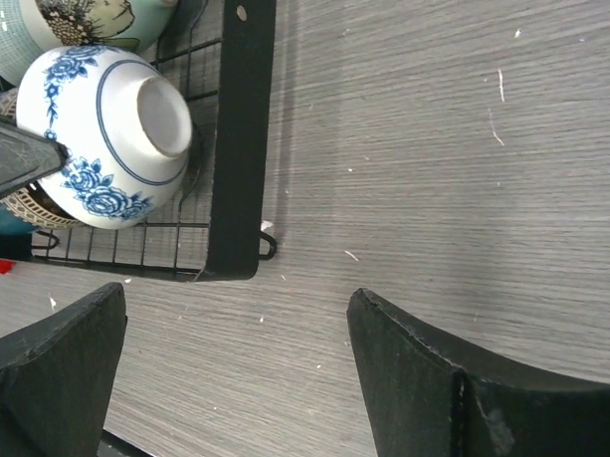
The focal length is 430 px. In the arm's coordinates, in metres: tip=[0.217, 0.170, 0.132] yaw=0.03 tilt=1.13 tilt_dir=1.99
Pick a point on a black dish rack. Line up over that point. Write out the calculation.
Black dish rack: pixel (207, 59)
Spot straight below the gripper: (371, 295)
Gap right in the image ≈ -0.119 m
Gap up in the image ≈ 0.180 m
Image right, in the arm's axes = (cos(yaw), sin(yaw)) = (cos(0.03), sin(0.03)) = (1.000, 0.030)
Image up, in the arm's axes = (-sin(yaw), cos(yaw)) = (-0.030, 1.000)
Move = gap right × image right + gap up × image up = -0.119 × (1.000, 0.030) + 0.180 × (-0.030, 1.000) = (-0.124, 0.176) m
Goal = tip + move = (0.217, 0.170) + (-0.124, 0.176) = (0.093, 0.346) m
Length of the move = √((-0.124)² + 0.176²) = 0.215 m
Lined up before moving (within 0.02 m)? 0.215 ≥ 0.02, so no
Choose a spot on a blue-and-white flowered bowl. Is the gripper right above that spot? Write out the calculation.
Blue-and-white flowered bowl: pixel (99, 102)
Spot straight below the gripper: (371, 295)
Gap right in the image ≈ -0.096 m
Gap up in the image ≈ 0.101 m
Image right, in the arm's axes = (cos(yaw), sin(yaw)) = (cos(0.03), sin(0.03)) = (1.000, 0.030)
Image up, in the arm's axes = (-sin(yaw), cos(yaw)) = (-0.030, 1.000)
Move = gap right × image right + gap up × image up = -0.096 × (1.000, 0.030) + 0.101 × (-0.030, 1.000) = (-0.099, 0.098) m
Goal = tip + move = (0.217, 0.170) + (-0.099, 0.098) = (0.118, 0.268) m
Length of the move = √((-0.099)² + 0.098²) = 0.139 m
Lined up (within 0.02 m)? 0.139 ≥ 0.02, so no
